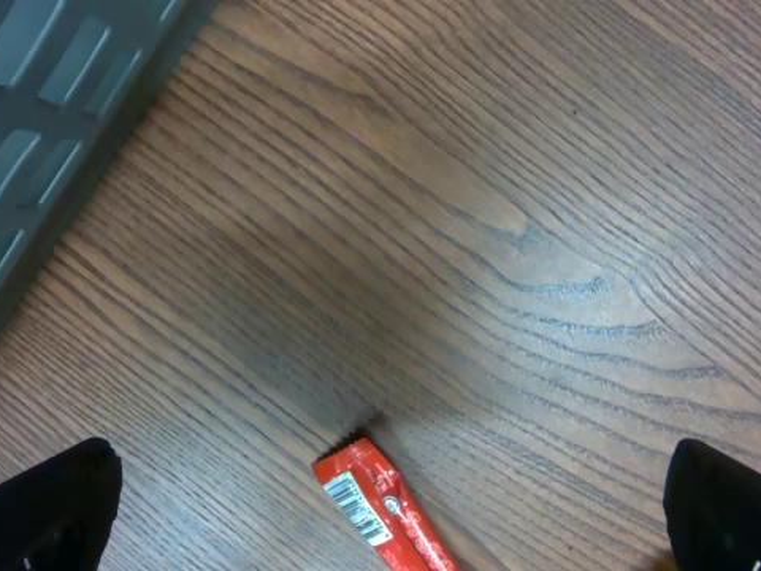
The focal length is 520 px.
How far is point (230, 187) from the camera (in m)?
0.217
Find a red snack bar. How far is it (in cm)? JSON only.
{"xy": [357, 475], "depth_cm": 21.5}
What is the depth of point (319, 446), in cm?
22.5
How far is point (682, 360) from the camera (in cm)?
21.4
